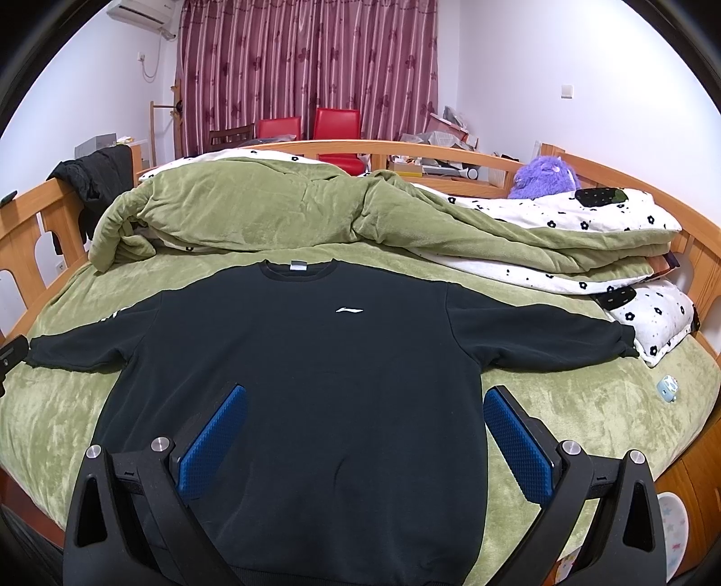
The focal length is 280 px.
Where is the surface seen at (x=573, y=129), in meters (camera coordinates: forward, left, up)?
(0.854, -1.010, 0.870)

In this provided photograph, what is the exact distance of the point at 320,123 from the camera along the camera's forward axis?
1802 mm

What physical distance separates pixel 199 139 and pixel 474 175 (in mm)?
2383

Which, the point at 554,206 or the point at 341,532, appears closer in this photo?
the point at 341,532

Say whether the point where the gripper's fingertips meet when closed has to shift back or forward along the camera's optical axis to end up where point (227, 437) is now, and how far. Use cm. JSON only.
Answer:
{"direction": "back", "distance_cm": 4.1}

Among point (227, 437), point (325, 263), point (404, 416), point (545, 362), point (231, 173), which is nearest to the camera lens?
point (227, 437)

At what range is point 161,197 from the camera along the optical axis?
1.967 feet

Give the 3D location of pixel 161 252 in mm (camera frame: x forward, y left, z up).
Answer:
(693, 647, 173)

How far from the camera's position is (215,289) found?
0.513 metres

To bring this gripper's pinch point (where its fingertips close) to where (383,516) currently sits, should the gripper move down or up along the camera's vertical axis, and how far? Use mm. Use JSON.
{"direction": "down", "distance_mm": 163}

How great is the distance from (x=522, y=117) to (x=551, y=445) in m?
1.869

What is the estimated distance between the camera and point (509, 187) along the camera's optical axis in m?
1.125

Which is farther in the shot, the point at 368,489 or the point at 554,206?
the point at 554,206

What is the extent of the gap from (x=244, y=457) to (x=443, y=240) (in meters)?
0.590

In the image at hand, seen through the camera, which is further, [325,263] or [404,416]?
[325,263]

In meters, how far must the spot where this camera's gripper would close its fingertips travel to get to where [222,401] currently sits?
0.067

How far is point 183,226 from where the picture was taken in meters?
0.636

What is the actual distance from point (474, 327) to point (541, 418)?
0.194m

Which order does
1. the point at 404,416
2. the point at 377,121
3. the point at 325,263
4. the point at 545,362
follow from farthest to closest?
1. the point at 377,121
2. the point at 325,263
3. the point at 545,362
4. the point at 404,416

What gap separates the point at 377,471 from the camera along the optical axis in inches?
9.88

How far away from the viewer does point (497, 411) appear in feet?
0.322

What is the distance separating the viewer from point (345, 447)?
0.905 feet

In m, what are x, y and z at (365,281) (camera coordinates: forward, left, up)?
(0.567, 0.002, 0.054)

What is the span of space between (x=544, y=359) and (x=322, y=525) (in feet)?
1.296

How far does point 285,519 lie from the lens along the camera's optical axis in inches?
7.75

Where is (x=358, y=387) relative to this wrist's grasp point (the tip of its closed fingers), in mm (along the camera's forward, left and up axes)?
(221, 11, -67)

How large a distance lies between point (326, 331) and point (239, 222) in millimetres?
460
